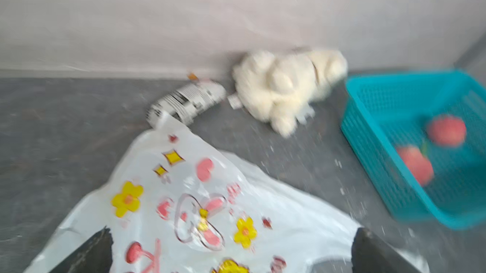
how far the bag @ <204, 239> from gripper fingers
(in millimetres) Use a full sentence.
The separation between the fingertips and the bag @ <204, 239> measures 245 mm.
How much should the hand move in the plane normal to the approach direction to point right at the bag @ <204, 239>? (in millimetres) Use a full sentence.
In the gripper's frame, pointing the fingers straight at the bag @ <204, 239> calls for a shift of 35 mm to the left and 194 mm down.
